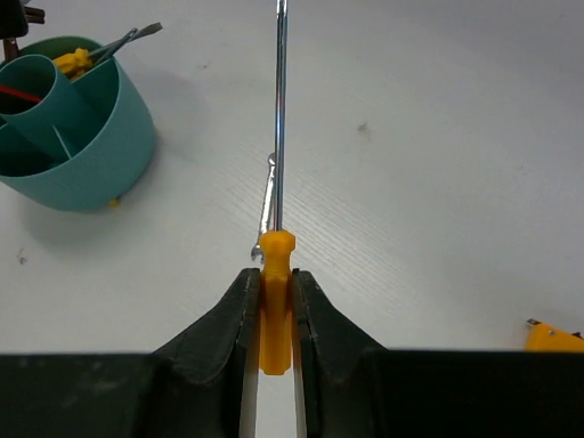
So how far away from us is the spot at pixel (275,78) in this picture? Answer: Approximately 18.5 inches
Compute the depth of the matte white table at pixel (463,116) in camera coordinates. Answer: Approximately 16.6 inches
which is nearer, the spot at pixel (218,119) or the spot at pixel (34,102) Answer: The spot at pixel (34,102)
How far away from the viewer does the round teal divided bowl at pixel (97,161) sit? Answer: Approximately 14.5 inches
